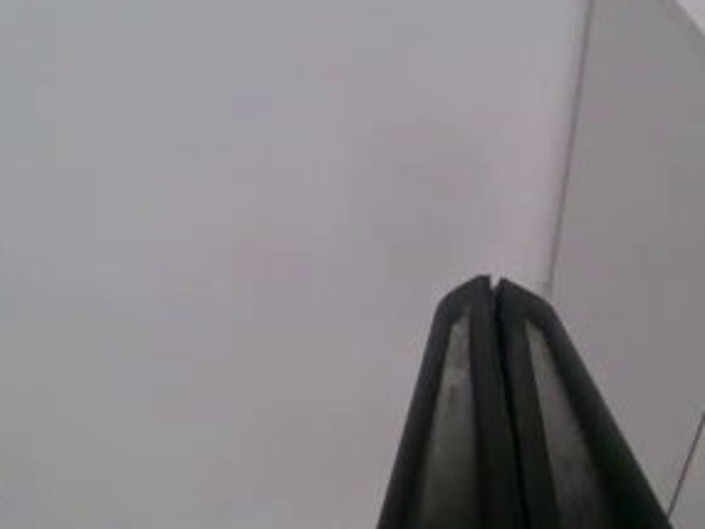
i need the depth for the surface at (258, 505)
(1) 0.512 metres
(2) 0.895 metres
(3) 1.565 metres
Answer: 2
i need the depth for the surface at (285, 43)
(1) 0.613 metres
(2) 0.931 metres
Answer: 1
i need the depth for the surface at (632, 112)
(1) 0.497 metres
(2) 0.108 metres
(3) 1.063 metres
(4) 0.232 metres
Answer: 1
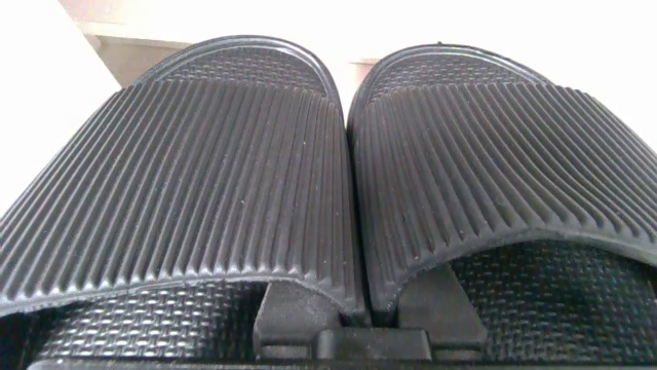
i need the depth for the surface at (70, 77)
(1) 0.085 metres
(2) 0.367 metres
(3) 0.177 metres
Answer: 3
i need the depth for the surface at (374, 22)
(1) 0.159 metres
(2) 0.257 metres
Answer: 2
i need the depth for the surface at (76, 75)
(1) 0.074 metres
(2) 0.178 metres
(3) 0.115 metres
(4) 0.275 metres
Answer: 2
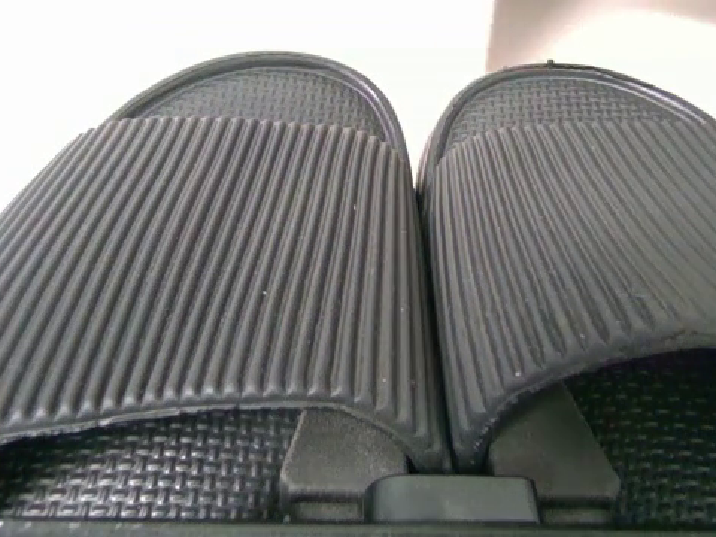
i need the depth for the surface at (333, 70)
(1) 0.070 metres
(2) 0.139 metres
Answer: 2
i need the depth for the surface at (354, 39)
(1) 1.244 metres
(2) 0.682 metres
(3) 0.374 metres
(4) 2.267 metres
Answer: 3
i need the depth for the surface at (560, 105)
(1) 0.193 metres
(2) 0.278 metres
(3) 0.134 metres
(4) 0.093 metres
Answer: 3
